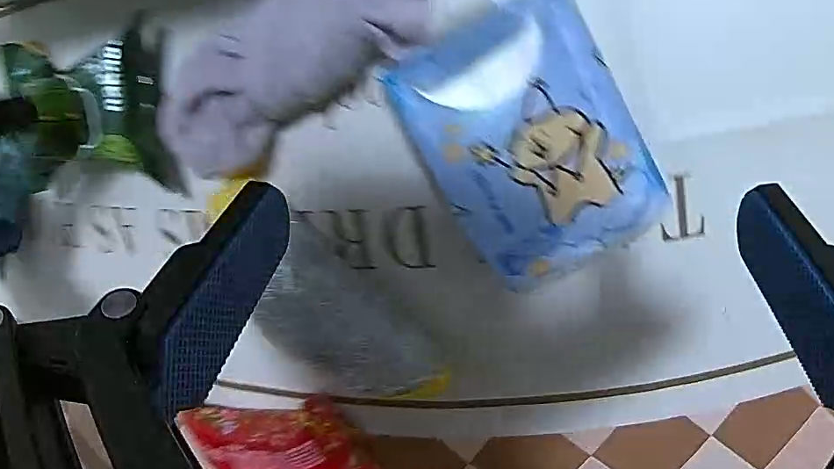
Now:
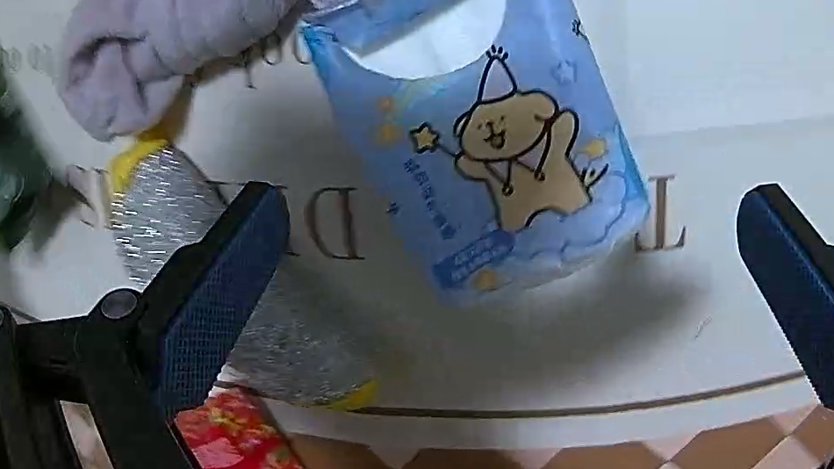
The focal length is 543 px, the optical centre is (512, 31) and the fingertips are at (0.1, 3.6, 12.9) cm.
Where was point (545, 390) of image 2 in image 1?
[596, 372]
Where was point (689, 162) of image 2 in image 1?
[702, 160]
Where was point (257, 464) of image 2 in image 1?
[340, 464]
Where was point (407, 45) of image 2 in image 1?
[466, 81]
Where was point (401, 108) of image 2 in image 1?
[464, 131]
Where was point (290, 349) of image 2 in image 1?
[373, 349]
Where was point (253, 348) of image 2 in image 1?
[342, 349]
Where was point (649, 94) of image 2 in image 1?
[662, 107]
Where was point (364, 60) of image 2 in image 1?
[433, 96]
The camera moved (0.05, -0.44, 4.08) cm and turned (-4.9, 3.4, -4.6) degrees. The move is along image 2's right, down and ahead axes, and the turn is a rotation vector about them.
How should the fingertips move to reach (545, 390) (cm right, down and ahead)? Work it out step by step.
Match in image 1: (596, 372)
Lens distortion: significant, but it mostly cancels in the depth
Corrected for the turn = (596, 372) rotated by (4.9, -3.4, 4.6) degrees = (536, 313)
Disparity in y = 313 - 390 = -77 px
Pixels from centre = 313 - 31 = 282 px
Depth = (focal length * move down - pixels from centre * move ahead) / disparity = (543 * (-0.44) - 282 * 4.08) / (-77) = (-238.92 - 1150.56) / (-77) = -1389.48 / (-77) = 18.0 cm
Right of the camera ~ 1.3 cm
Down from the camera ~ 14.2 cm
From the fingertips = (right, down, depth) - fingertips = (1.3, 14.2, 18.0) - (0.1, 3.6, 12.9) = (1.2, 10.6, 5.1) cm
Between the fingers? no
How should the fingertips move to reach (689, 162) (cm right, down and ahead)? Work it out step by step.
Match in image 1: (702, 160)
Lens distortion: too large to triangulate
Depth ~ 17.2 cm
Right of the camera ~ 5.9 cm
Down from the camera ~ 4.4 cm
From the fingertips = (right, down, depth) - fingertips = (5.9, 4.4, 17.2) - (0.1, 3.6, 12.9) = (5.8, 0.8, 4.3) cm
Between the fingers? no
